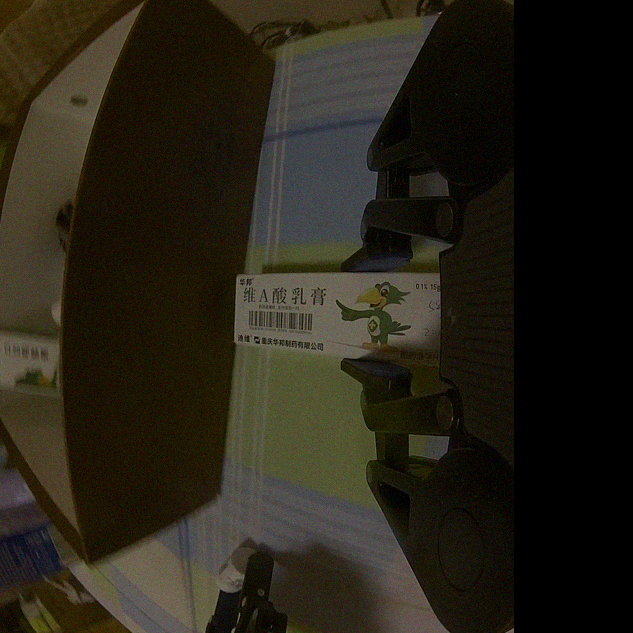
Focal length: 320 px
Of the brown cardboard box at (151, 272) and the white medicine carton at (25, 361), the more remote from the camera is the white medicine carton.
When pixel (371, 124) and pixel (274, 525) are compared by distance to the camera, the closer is pixel (371, 124).
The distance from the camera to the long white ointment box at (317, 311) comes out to 5 inches.
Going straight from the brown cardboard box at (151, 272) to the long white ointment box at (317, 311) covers 3 inches.
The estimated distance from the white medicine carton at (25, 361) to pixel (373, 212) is 13 inches.
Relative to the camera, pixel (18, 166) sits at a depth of 10 inches.
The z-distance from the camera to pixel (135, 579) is 13 inches.
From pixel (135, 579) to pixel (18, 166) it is 20 inches.
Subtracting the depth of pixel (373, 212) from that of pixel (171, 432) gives 3 inches.
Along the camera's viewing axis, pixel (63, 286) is 4 inches out.
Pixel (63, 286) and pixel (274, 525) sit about 8 inches from each other.
